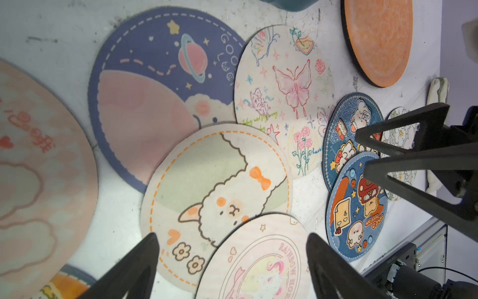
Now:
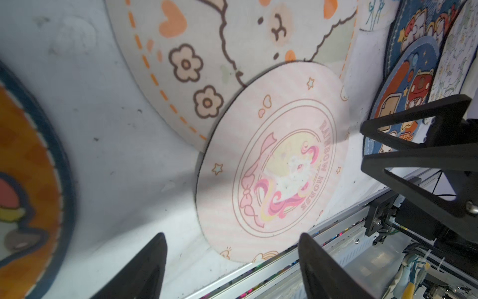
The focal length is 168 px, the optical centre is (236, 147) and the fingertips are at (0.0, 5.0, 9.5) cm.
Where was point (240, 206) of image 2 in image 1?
out of view
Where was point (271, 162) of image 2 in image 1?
[244, 285]
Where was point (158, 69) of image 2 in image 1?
[167, 260]
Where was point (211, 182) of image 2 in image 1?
out of view
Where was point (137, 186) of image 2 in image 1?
out of view
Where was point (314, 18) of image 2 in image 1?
[256, 193]
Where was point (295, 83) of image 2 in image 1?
[251, 233]
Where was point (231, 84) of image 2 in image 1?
[208, 249]
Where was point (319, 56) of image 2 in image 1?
[266, 208]
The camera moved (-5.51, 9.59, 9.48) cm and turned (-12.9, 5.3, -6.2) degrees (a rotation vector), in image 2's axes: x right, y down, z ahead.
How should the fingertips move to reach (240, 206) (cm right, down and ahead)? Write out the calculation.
Match in image 1: out of view, so can't triangulate
Depth by eye: about 14.0 cm
Right of the camera: about 0.3 cm
Down from the camera: about 4.6 cm
From the fingertips = (right, down, depth) - fingertips = (0.3, 4.6, 14.0) - (0.0, 5.0, 9.5) = (0.3, -0.4, 4.5) cm
Would the fingertips close on that exact spot? no
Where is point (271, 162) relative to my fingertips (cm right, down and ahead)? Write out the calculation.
Match in image 1: (244, 285)
Lens distortion: small, but non-square pixels can throw off triangulation
Depth by eye: about 14.4 cm
Right of the camera = (x - centre x) * depth / focal length = (271 - 236) * 14.4 / 168 = 3.0 cm
Down from the camera = (y - centre y) * depth / focal length = (162 - 147) * 14.4 / 168 = 1.3 cm
From the fingertips = (right, down, depth) - fingertips = (3.0, 1.3, 14.4) - (0.0, 5.0, 9.5) = (3.0, -3.7, 4.9) cm
Would the fingertips close on that exact spot? no
